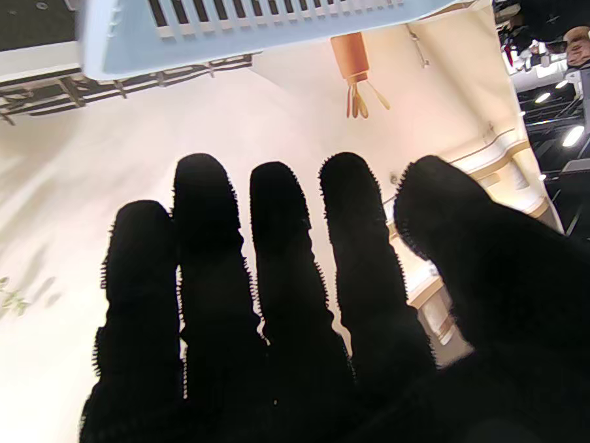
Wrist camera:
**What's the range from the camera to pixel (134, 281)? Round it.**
8 centimeters

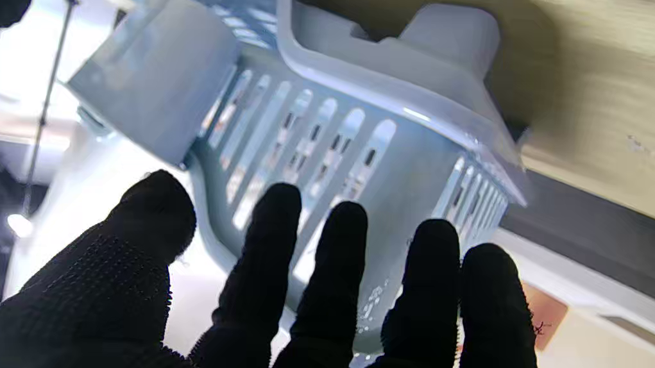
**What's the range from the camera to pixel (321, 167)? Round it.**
21 centimeters

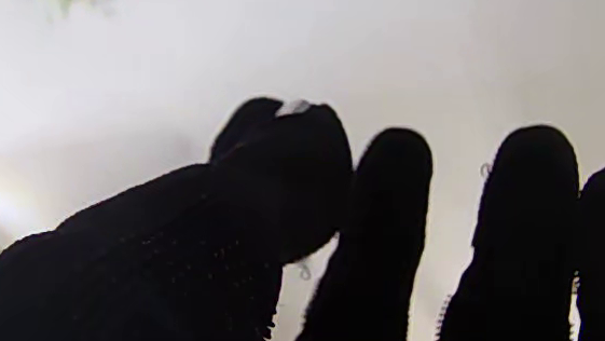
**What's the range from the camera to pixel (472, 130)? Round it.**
43 centimeters

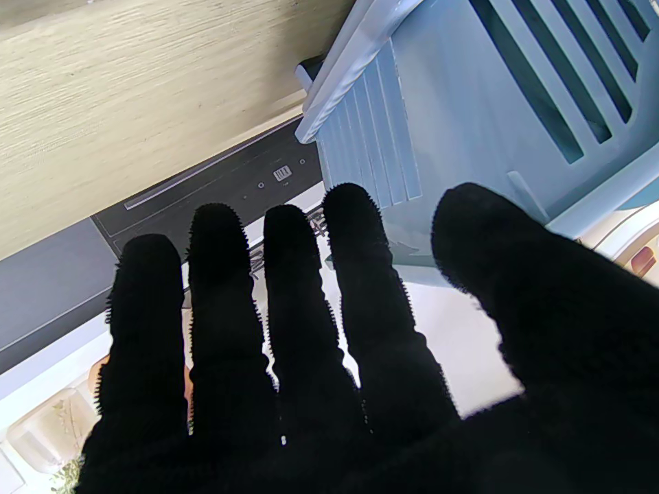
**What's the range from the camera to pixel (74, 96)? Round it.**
21 centimeters

